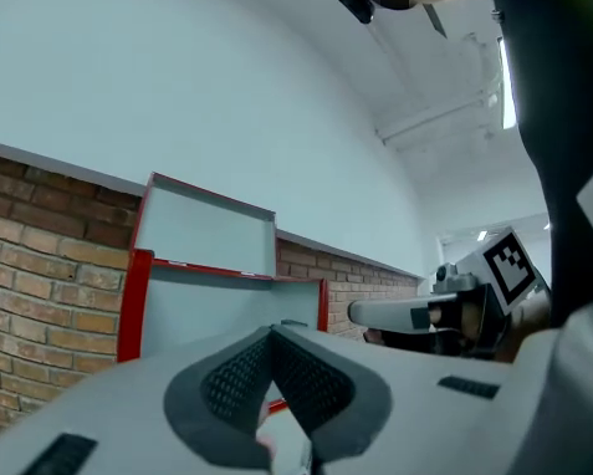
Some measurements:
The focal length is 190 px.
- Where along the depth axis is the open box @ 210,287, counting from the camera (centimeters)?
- 36.2 cm
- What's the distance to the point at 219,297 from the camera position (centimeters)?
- 37.2 cm
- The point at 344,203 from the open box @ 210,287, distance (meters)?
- 0.803 m
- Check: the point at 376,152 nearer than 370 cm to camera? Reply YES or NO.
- YES
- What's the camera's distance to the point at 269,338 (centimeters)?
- 10.0 cm
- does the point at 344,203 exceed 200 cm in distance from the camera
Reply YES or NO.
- NO
